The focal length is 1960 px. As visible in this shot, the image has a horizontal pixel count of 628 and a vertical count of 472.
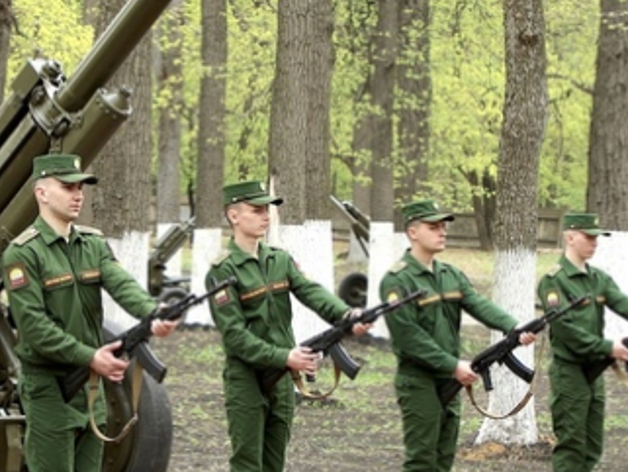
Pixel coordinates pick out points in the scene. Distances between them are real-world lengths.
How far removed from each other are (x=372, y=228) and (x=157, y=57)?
31.0ft

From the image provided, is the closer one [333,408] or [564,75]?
[333,408]

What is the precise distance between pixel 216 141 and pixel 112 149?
9778 millimetres

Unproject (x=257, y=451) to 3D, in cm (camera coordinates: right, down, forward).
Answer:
(-27, 104, 947)

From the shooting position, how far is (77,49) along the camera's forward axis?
34.4 meters

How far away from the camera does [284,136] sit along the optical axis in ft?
65.6

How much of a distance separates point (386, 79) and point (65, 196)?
19.6 meters

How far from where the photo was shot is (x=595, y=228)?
1191 cm

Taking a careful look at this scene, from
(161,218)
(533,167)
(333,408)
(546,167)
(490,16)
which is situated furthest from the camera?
(546,167)

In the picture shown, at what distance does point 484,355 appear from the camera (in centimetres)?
1057

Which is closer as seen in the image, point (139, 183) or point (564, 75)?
point (139, 183)

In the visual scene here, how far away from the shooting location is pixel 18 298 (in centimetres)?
860

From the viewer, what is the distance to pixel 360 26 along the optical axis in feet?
98.3

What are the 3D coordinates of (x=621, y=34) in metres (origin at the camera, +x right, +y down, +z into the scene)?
(3.50, -2.30, 22.87)

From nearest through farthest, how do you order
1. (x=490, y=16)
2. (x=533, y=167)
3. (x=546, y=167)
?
(x=533, y=167) → (x=490, y=16) → (x=546, y=167)

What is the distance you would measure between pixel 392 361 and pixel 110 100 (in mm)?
12778

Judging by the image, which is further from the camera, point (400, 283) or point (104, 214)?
point (104, 214)

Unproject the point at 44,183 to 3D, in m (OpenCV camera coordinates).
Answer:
(-1.20, -0.24, 8.66)

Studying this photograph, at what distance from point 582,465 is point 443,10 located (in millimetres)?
18248

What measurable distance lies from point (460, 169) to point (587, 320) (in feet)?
102

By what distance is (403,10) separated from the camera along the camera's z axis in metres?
29.2

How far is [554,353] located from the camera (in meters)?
11.7

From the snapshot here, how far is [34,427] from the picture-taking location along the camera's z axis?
28.4 ft
